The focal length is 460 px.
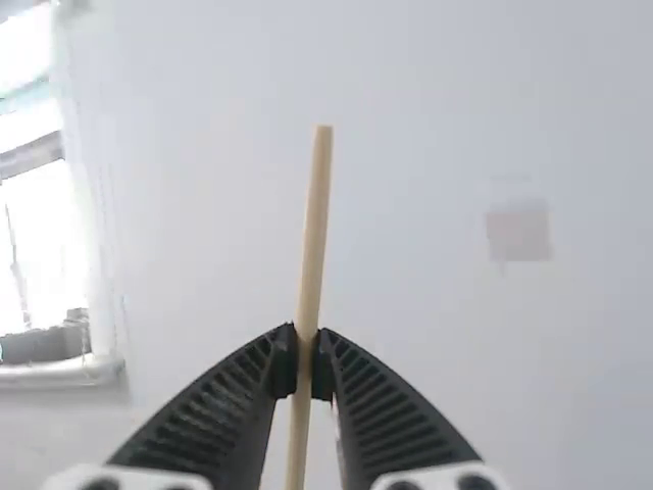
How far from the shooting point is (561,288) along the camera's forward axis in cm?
43.6

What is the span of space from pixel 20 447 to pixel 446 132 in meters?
0.827

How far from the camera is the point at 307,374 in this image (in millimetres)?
130

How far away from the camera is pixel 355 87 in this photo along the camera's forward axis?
495mm

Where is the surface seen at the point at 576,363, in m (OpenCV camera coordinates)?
(0.227, 0.112, 0.436)

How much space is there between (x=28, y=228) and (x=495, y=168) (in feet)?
2.345

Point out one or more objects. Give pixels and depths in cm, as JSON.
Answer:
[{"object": "white wall", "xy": [510, 123], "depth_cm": 44.1}, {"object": "stick", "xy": [315, 226], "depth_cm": 12.6}]

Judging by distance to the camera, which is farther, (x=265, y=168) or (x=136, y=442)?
(x=265, y=168)

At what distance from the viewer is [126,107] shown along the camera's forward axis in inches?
23.97

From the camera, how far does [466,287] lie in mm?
470

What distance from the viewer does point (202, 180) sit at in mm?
576

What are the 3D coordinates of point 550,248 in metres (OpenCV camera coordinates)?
(0.203, 0.003, 0.437)

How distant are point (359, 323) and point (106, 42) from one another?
495mm

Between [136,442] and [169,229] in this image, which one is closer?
[136,442]

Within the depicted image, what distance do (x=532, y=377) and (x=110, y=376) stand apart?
0.549m

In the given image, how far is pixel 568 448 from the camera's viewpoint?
0.446m

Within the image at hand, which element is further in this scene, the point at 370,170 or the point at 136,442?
the point at 370,170

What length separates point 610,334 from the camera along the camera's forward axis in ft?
1.382
